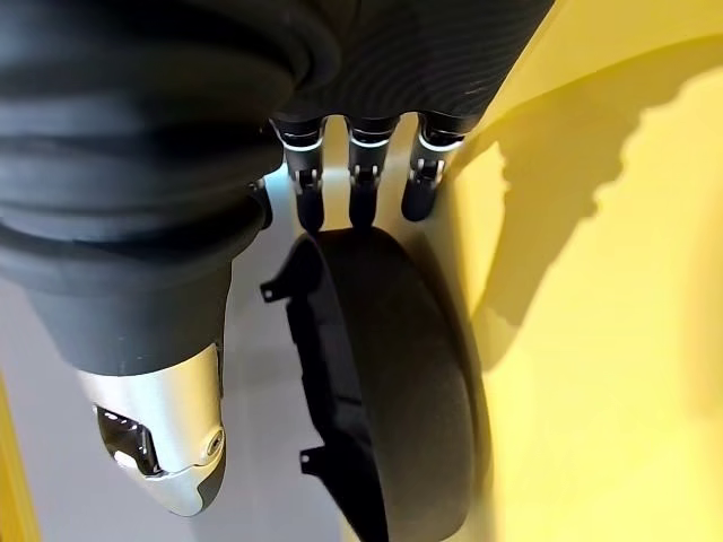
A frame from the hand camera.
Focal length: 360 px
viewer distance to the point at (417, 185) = 13.6 cm
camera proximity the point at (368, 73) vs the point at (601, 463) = the point at (368, 73)
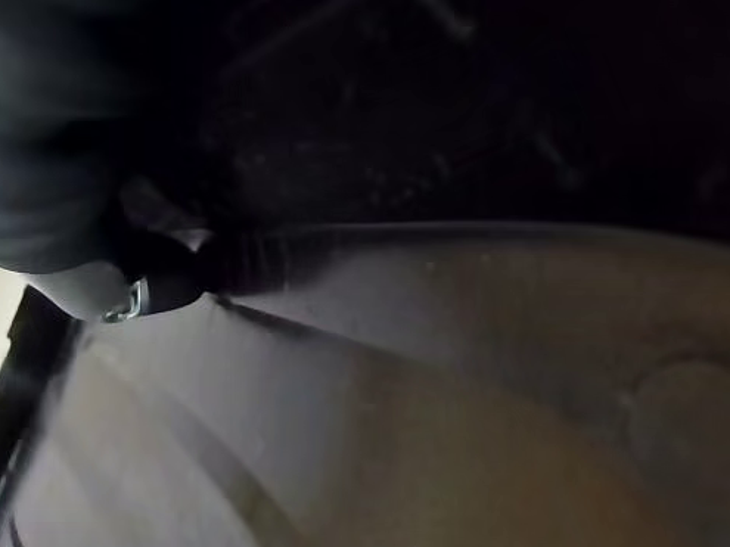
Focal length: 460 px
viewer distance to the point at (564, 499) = 6.9 cm
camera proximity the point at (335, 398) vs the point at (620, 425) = the point at (620, 425)
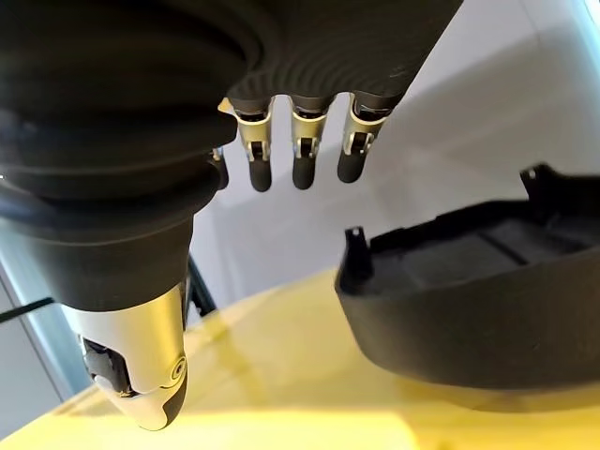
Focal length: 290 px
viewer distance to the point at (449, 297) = 9.1 cm
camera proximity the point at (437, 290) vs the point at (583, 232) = the point at (437, 290)
